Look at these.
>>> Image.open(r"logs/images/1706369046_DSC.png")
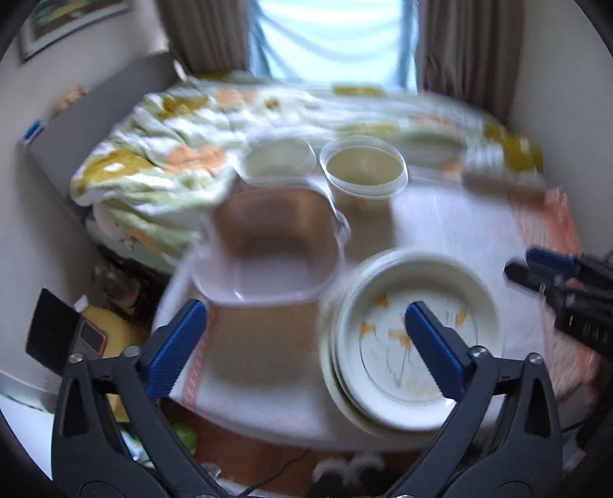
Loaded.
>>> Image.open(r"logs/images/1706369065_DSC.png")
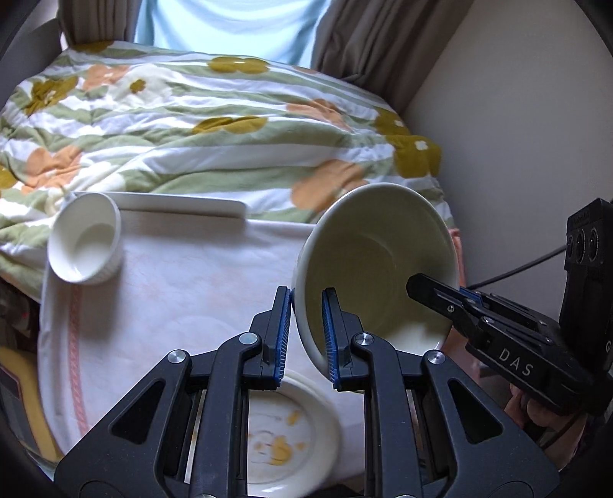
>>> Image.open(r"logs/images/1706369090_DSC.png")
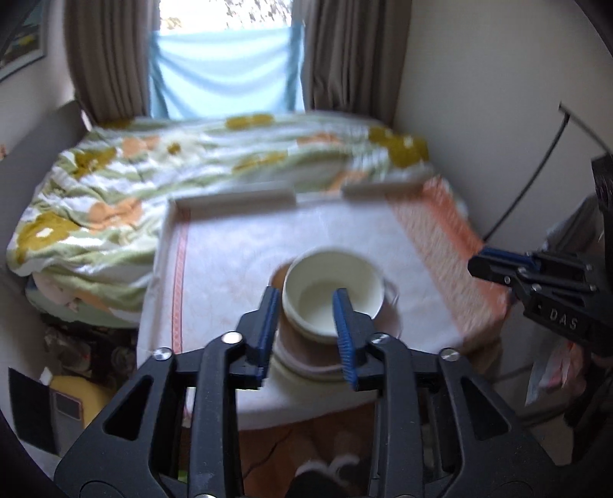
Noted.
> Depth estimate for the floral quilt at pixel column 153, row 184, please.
around 757 millimeters
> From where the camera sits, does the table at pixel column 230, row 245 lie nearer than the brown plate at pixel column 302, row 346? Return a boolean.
false
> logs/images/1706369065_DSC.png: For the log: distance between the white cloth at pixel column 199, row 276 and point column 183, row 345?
around 82 millimeters
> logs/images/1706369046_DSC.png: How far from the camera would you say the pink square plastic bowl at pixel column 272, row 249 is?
around 277 millimeters
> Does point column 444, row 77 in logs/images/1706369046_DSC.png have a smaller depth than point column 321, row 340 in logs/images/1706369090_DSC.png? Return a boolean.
false
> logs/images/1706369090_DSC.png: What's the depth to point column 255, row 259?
around 382 millimeters
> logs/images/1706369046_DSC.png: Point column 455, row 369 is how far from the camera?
around 58 millimeters
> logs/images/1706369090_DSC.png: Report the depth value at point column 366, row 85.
around 1221 millimeters
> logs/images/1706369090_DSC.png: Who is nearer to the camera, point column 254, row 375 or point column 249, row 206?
point column 254, row 375
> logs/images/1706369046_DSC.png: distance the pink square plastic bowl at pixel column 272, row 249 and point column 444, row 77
around 1377 millimeters
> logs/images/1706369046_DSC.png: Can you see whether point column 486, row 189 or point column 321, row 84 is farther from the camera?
point column 321, row 84
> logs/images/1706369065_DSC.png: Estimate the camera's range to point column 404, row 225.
around 140 millimeters
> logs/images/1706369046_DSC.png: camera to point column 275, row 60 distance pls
around 1152 millimeters
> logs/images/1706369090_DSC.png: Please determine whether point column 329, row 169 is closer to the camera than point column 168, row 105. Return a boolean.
true
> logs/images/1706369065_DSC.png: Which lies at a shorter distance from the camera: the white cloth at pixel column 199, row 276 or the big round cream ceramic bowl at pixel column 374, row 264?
the big round cream ceramic bowl
